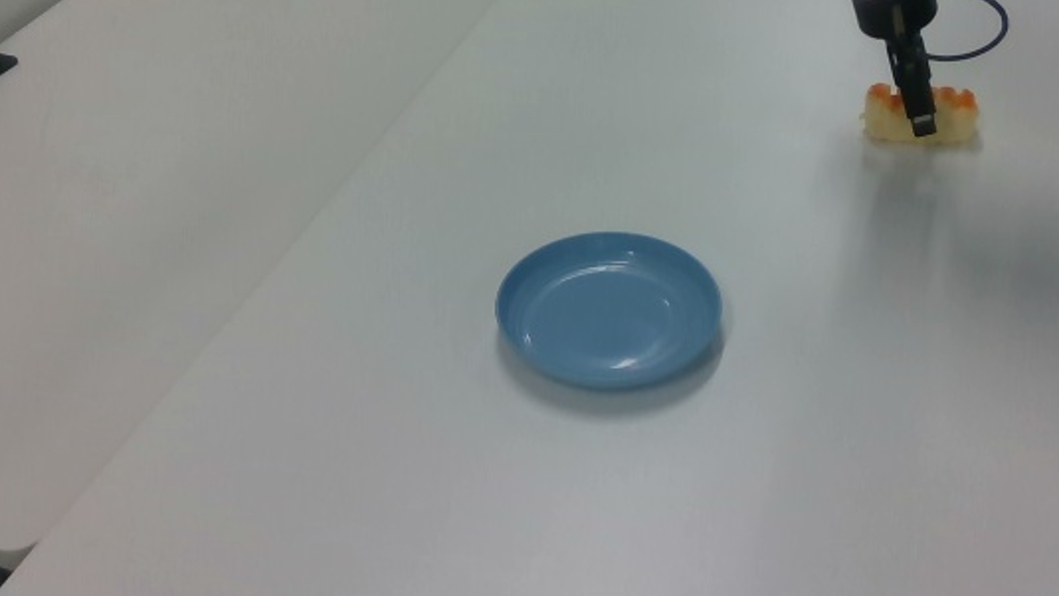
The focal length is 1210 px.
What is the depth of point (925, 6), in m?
1.133
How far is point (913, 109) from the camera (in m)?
1.163
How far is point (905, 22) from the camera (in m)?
1.136
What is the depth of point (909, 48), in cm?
115.3
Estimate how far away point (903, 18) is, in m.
1.133
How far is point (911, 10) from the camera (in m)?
1.128
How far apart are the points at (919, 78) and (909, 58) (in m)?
0.024
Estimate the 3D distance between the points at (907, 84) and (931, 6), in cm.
7.6
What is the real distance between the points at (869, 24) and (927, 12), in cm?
5.3
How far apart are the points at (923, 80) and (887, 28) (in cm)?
5.9
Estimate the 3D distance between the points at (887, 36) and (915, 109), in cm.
7.6
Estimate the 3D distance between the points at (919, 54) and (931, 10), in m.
0.043
